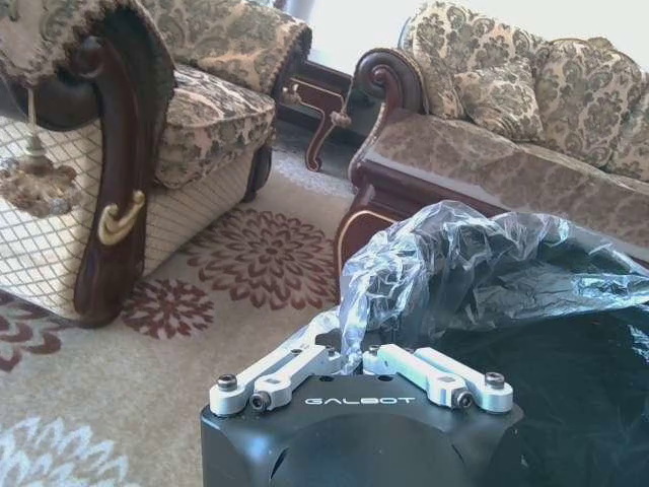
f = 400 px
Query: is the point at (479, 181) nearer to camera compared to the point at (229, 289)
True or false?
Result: True.
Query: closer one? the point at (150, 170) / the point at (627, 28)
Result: point at (150, 170)
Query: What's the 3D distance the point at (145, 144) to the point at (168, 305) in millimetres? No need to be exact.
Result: 410
